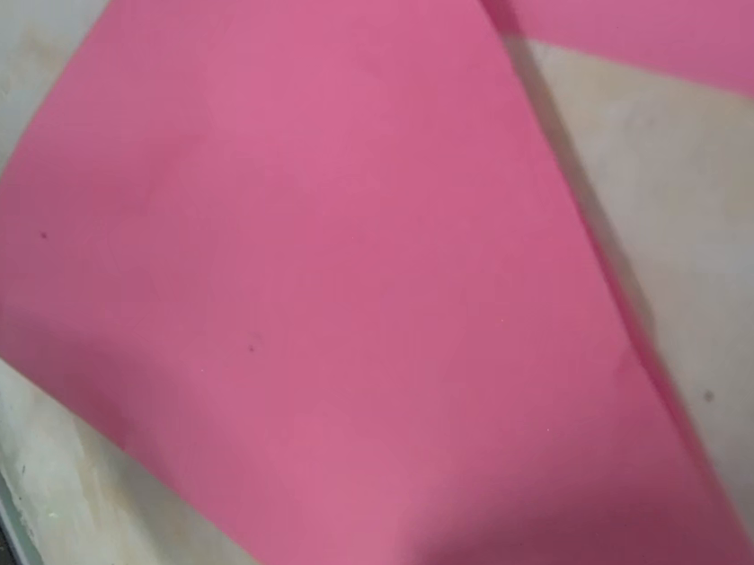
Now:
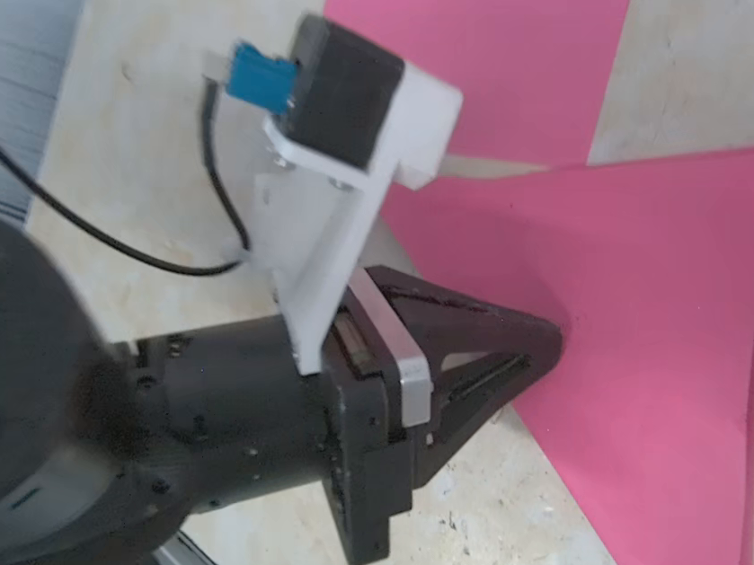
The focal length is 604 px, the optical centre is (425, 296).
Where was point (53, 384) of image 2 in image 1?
moved
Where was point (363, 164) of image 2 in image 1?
moved
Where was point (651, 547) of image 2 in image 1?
out of view
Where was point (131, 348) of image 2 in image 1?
moved
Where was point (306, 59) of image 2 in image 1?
moved
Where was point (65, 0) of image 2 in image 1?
out of view
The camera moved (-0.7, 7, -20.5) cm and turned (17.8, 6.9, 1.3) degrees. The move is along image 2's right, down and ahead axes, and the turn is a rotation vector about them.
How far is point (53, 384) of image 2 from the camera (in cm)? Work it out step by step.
Match in image 1: it moved, so can't triangulate
Estimated depth ≈ 10.4 cm
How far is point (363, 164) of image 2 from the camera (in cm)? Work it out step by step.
Match in image 1: it moved, so can't triangulate
Estimated depth ≈ 16.2 cm
